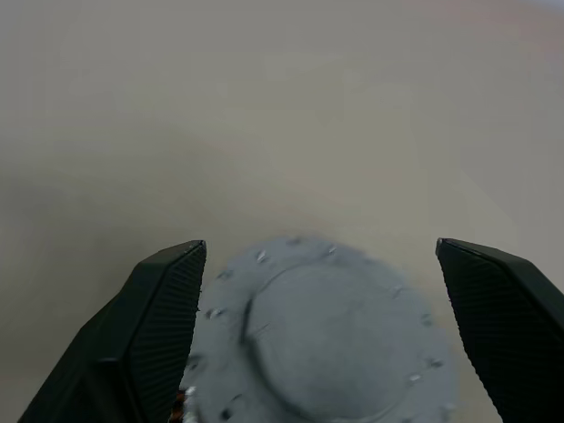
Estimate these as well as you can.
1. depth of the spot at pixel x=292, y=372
About 10.5 centimeters from the camera.
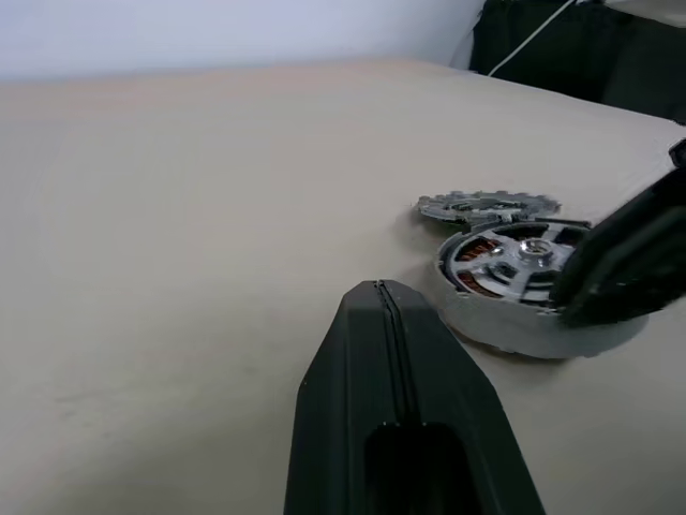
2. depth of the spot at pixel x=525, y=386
About 17.0 centimeters from the camera.
